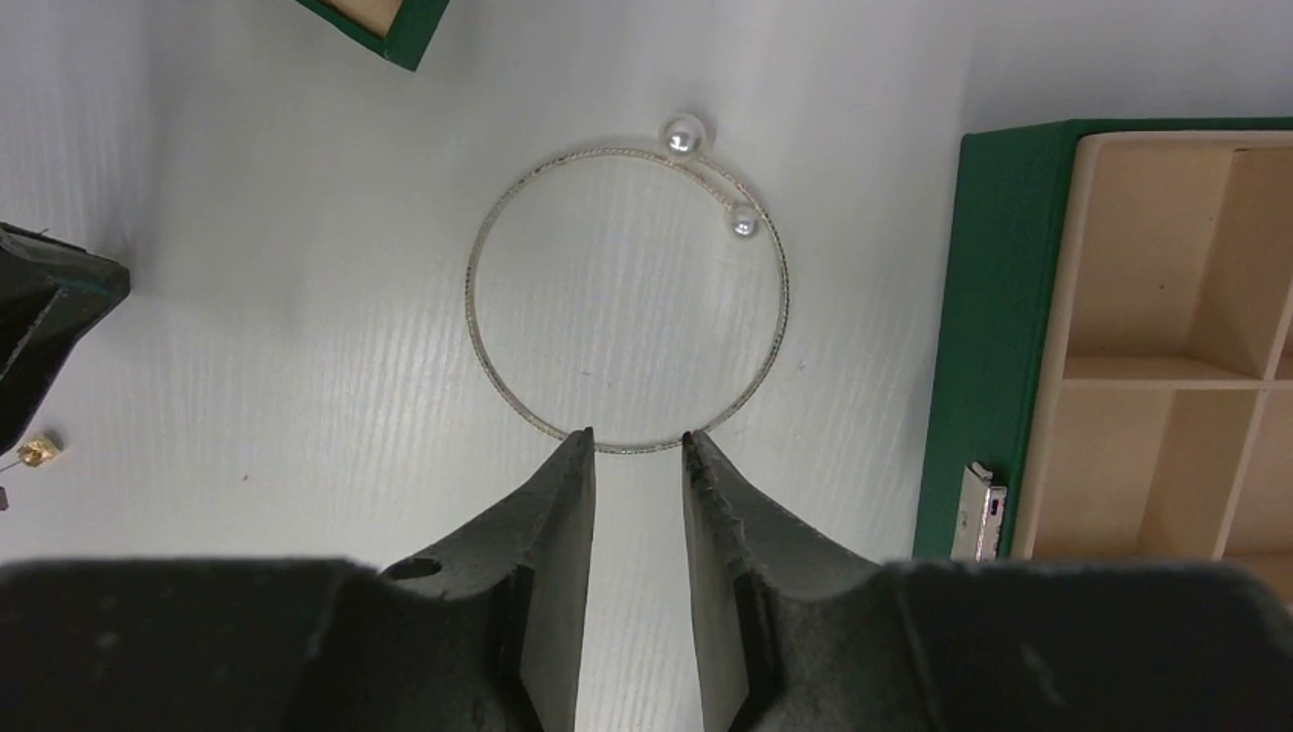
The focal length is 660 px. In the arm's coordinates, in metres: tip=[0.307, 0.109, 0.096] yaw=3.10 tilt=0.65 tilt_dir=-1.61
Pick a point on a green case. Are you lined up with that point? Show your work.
Green case: at (1016, 160)
Where the gripper would land if lowered straight down: (639, 356)
Error right in the image: about 0.104 m
Error up in the image: about 0.064 m
Image right, in the arm's axes = (cos(yaw), sin(yaw)) = (cos(3.10), sin(3.10)) = (-0.999, 0.042)
Image up, in the arm's axes = (-sin(yaw), cos(yaw)) = (-0.042, -0.999)
Move = error right * image right + error up * image up = 0.104 * (-0.999, 0.042) + 0.064 * (-0.042, -0.999) = (-0.107, -0.060) m
Target = tip + move = (0.307, 0.109) + (-0.107, -0.060) = (0.200, 0.049) m
Length of the move = sqrt((-0.107)^2 + (-0.060)^2) = 0.123 m
Lined up (within 0.02 m)? 0.123 >= 0.02, so no
